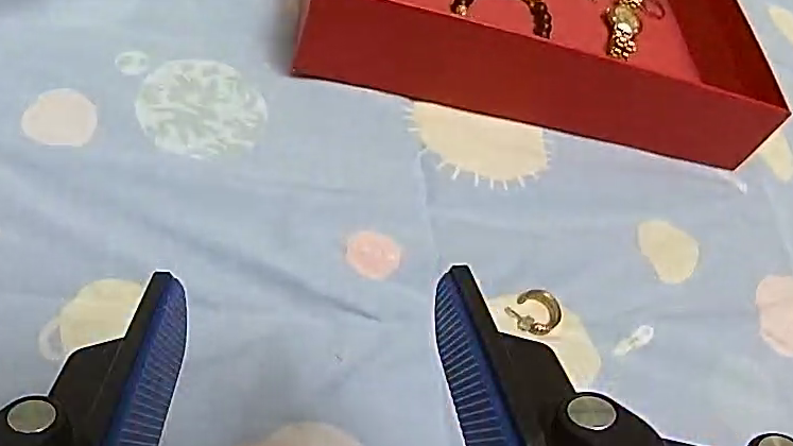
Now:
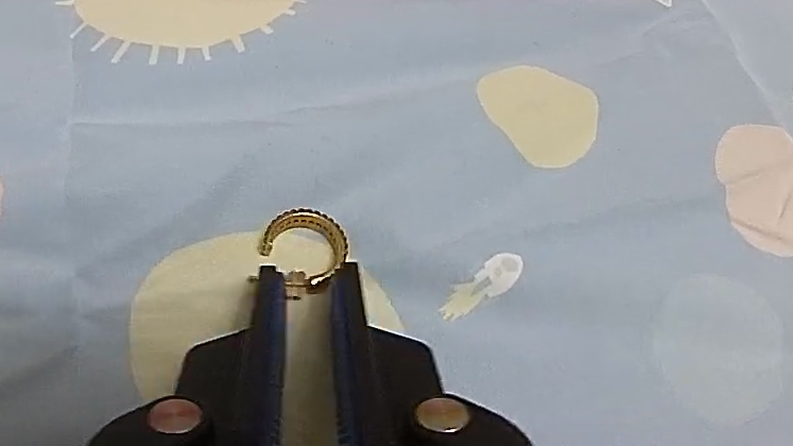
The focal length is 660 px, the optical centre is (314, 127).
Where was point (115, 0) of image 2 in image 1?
[443, 135]
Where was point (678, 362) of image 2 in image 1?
[722, 399]
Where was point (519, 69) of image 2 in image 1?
[659, 221]
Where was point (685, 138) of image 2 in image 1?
[741, 277]
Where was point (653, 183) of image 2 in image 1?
[720, 300]
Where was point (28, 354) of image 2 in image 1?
[411, 344]
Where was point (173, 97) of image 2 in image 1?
[484, 207]
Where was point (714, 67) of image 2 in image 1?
[765, 235]
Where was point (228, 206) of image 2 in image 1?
[516, 276]
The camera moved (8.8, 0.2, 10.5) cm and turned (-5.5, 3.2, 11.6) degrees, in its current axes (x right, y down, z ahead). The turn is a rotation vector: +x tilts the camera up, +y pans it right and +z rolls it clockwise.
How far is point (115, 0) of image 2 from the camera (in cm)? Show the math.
In image 1: (443, 135)
Lens distortion: too large to triangulate
Estimated depth ≈ 16.6 cm
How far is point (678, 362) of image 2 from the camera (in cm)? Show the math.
In image 1: (722, 399)
Lens distortion: too large to triangulate
Estimated depth ≈ 12.7 cm
